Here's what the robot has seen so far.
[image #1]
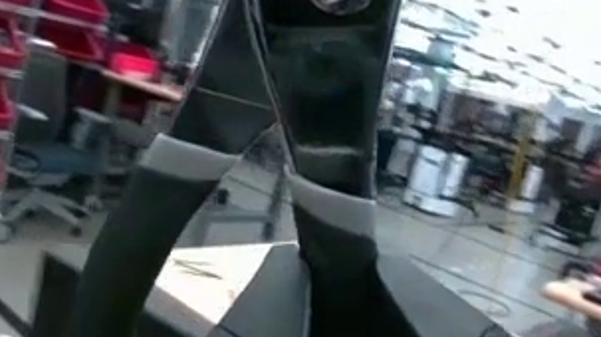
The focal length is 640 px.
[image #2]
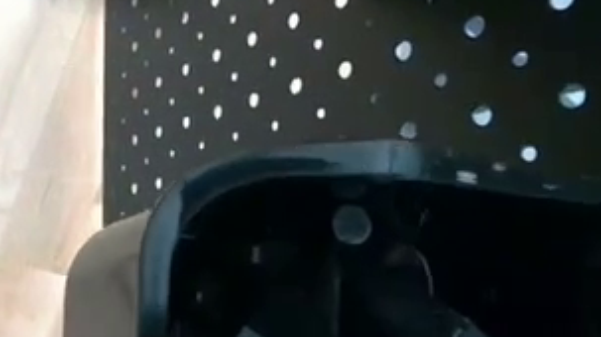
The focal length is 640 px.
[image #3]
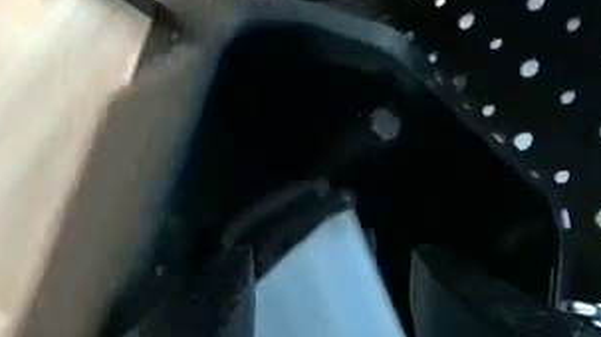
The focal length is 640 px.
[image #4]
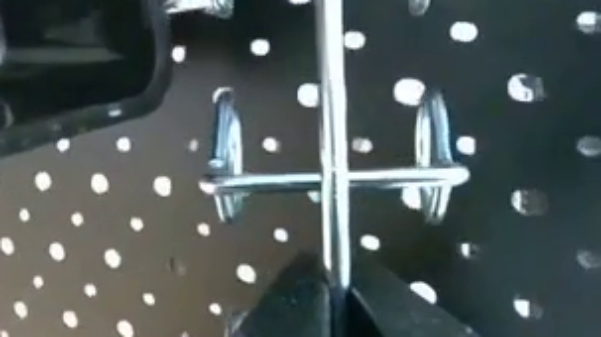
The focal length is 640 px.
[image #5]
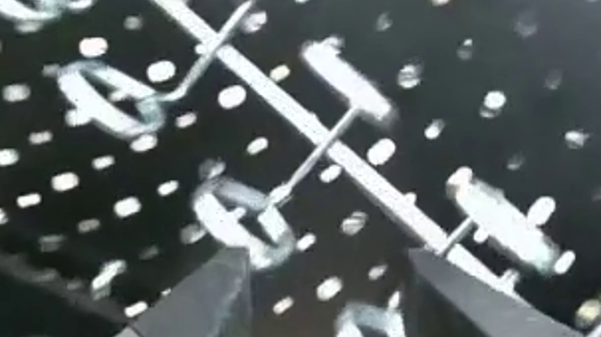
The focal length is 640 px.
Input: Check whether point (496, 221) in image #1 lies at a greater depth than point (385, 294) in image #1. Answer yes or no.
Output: Yes
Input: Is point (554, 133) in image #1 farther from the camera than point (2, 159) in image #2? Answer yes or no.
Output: Yes
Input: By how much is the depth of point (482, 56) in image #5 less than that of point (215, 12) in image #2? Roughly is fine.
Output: 0.1 metres
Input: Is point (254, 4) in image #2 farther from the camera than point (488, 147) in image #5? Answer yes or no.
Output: Yes
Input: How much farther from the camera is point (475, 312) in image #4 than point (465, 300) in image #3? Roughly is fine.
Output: 0.1 metres
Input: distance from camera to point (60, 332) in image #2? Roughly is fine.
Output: 0.4 metres
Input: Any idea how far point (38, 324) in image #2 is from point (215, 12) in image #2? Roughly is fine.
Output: 0.2 metres
